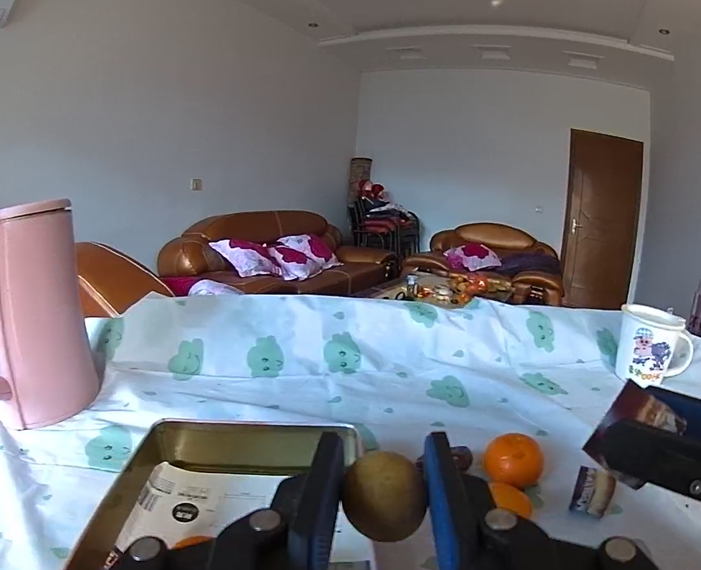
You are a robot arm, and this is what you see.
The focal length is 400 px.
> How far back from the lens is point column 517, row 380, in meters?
~0.43 meters
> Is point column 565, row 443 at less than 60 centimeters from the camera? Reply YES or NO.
YES
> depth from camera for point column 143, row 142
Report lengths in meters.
~2.38 meters
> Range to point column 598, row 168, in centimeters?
~374 centimeters
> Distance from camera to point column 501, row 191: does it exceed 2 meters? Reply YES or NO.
YES
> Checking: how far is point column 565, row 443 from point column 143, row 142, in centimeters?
~288 centimeters
